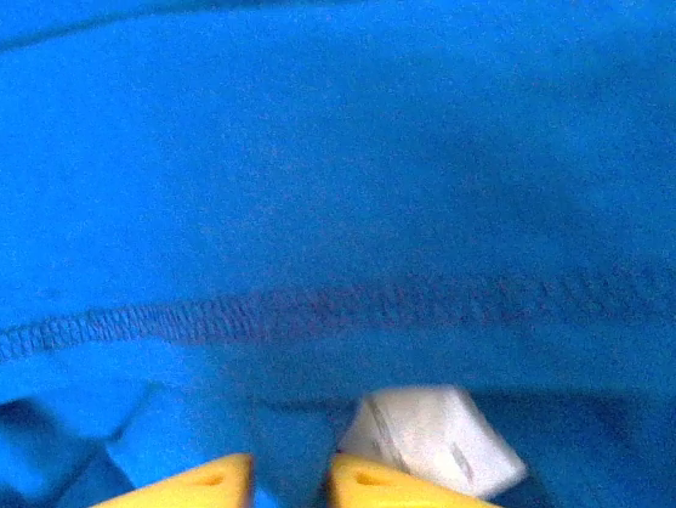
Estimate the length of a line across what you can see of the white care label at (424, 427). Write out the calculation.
Real size ≈ 2.9 cm
Edges: (362, 406), (522, 462)
Size in pixels = sqrt((522 - 362)^2 + (462 - 406)^2) = 170 px
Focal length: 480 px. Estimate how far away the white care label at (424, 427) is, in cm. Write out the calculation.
Depth = focal length * real size / size in pixels = 480 * 2.9 / 170 = 8.2 cm
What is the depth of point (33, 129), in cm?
9.9
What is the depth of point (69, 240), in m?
0.10
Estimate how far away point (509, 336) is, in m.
0.08
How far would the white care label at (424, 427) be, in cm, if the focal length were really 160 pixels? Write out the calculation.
Depth = focal length * real size / size in pixels = 160 * 2.9 / 170 = 2.7 cm
